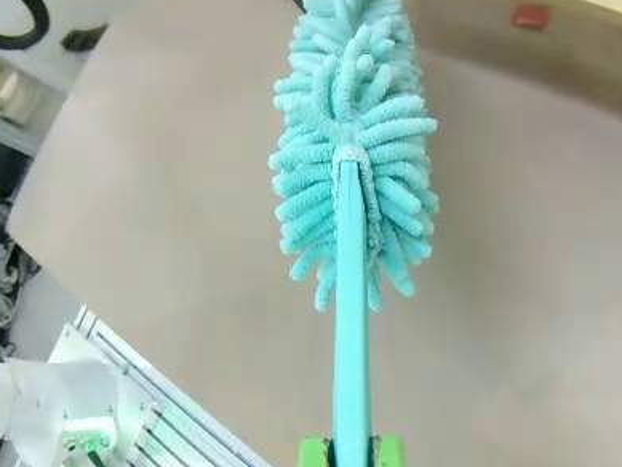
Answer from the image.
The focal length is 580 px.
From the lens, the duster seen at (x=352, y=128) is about 21.7 cm away.
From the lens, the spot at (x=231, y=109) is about 63.4 cm away.
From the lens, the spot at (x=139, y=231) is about 64.9 cm away.
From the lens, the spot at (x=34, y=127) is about 232.3 cm away.
